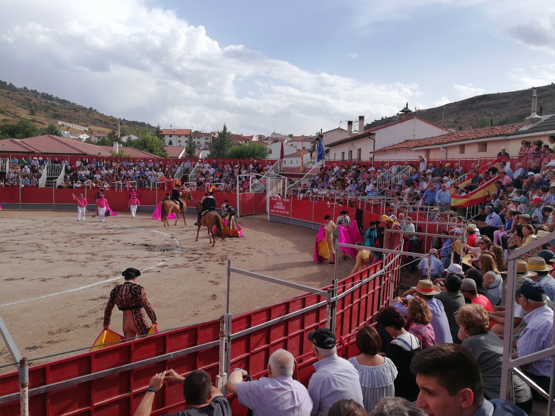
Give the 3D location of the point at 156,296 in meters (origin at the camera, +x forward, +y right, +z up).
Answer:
(10.24, -2.95, -2.16)

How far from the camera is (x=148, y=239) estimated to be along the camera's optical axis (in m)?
17.9

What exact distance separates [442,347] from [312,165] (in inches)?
1422

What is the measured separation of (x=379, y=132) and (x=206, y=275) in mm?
27374

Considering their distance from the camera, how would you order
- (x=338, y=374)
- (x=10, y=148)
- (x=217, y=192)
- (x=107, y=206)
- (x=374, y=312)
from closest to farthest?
(x=338, y=374)
(x=374, y=312)
(x=107, y=206)
(x=217, y=192)
(x=10, y=148)

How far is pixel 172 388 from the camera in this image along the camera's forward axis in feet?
14.5

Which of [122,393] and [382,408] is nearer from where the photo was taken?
[382,408]

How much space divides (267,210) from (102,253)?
47.6 ft

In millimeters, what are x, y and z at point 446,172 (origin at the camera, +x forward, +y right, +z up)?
(18219, 7388, 1565)

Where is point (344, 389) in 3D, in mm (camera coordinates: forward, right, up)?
(3502, 560, -1519)

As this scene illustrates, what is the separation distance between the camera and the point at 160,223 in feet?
77.2

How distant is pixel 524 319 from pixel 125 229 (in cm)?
1913

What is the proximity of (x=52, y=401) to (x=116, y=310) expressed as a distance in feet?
19.0

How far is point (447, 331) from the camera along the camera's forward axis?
5000 millimetres

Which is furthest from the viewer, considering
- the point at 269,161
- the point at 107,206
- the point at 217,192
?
the point at 269,161

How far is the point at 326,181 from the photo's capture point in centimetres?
2680

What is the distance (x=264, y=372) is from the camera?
17.7 feet

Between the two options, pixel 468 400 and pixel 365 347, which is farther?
pixel 365 347

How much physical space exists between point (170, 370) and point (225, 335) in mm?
828

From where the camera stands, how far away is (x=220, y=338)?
4.49 m

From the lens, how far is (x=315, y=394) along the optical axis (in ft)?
11.6

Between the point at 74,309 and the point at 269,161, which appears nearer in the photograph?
the point at 74,309

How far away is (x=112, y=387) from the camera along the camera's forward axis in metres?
4.01
